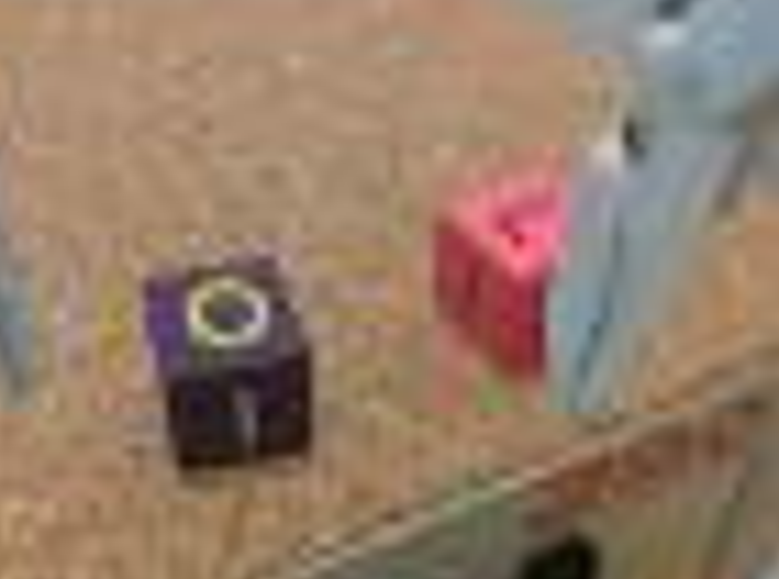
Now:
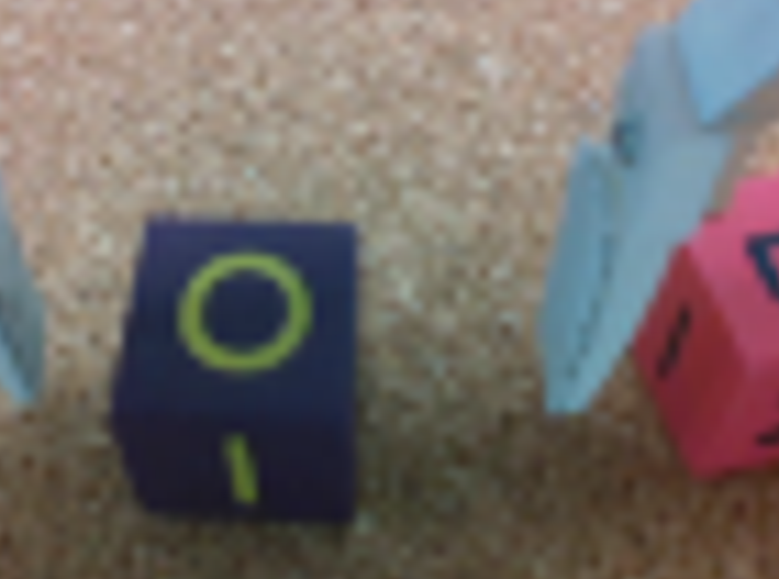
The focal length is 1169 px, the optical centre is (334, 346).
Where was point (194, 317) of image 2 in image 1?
[197, 321]
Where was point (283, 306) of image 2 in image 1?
[251, 305]
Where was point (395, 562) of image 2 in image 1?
[347, 461]
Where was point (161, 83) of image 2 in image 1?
[83, 223]
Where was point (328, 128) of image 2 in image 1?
[209, 229]
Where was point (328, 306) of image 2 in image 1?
[278, 300]
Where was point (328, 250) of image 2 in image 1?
[266, 272]
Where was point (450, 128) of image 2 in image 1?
[290, 214]
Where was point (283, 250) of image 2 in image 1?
[239, 277]
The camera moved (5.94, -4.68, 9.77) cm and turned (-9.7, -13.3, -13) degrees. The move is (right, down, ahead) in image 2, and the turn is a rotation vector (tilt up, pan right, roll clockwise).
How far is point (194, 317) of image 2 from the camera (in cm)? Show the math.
Match in image 1: (197, 321)
Lens distortion: small
Corrected for the turn = (197, 321) rotated by (9.7, 13.3, 13) degrees = (500, 121)
Parallax in x = 500 − 194 = 306 px
Pixels from centre = 500 − 334 = 166 px
Depth = (focal length × move right − pixels from centre × move ahead) ÷ parallax = (1169 × 5.94 − 166 × 9.77) ÷ 306 = (6943.86 − 1621.82) ÷ 306 = 5322.04 ÷ 306 = 17.4 cm
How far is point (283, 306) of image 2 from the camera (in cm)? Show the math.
Match in image 1: (251, 305)
Lens distortion: small
Corrected for the turn = (251, 305) rotated by (9.7, 13.3, 13) degrees = (559, 116)
Parallax in x = 559 − 283 = 276 px
Pixels from centre = 559 − 334 = 225 px
Depth = (focal length × move right − pixels from centre × move ahead) ÷ parallax = (1169 × 5.94 − 225 × 9.77) ÷ 276 = (6943.86 − 2198.25) ÷ 276 = 4745.61 ÷ 276 = 17.2 cm
